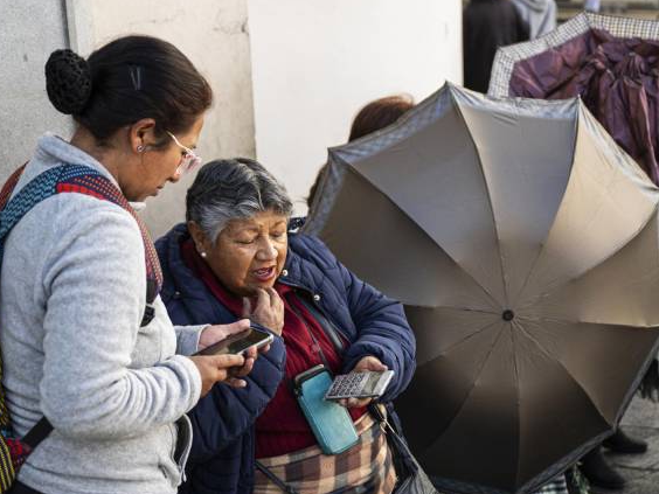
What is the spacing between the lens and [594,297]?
338 centimetres

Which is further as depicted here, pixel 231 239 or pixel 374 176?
pixel 374 176

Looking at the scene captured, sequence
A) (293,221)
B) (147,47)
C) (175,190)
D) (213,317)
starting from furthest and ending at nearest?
1. (175,190)
2. (293,221)
3. (213,317)
4. (147,47)

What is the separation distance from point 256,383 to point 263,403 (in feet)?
0.16

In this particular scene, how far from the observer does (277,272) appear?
9.35 ft

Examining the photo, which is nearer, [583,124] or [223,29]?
[583,124]

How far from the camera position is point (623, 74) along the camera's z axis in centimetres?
476

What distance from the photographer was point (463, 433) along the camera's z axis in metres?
3.44

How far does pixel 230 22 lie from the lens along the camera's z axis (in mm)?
4946

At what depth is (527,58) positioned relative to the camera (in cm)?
491

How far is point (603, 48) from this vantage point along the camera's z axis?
192 inches

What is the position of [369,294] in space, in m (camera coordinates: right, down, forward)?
(0.10, 0.12, 3.05)

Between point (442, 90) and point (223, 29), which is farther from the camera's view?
point (223, 29)

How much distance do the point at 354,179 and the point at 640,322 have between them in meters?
0.94

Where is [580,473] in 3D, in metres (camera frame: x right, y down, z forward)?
(0.93, 0.85, 4.40)

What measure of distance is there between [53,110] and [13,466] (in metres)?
1.94

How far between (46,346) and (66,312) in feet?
0.26

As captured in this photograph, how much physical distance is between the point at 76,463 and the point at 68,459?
2 cm

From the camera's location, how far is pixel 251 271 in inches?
111

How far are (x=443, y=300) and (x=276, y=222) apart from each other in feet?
2.29

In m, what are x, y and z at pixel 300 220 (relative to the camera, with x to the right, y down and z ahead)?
(-0.08, -0.08, 3.40)

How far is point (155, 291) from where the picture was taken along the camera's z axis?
217 cm

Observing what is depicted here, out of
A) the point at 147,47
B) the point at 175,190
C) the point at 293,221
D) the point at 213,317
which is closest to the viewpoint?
the point at 147,47
